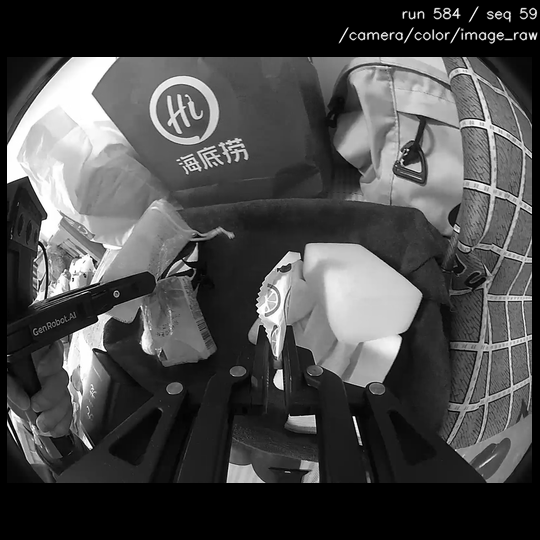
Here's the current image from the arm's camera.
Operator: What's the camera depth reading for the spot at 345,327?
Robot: About 0.104m.
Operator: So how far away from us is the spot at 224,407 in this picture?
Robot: About 0.054m.
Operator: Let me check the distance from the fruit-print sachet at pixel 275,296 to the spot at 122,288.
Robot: About 0.117m.
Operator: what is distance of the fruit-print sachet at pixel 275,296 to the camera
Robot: About 0.103m.
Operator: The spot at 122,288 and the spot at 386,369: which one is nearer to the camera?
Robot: The spot at 386,369.
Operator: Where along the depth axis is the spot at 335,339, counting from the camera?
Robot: About 0.122m.
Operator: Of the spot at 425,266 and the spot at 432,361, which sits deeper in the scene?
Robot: The spot at 425,266.
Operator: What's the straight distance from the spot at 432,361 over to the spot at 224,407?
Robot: About 0.125m.
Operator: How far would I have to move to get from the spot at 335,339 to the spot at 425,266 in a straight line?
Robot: About 0.090m.
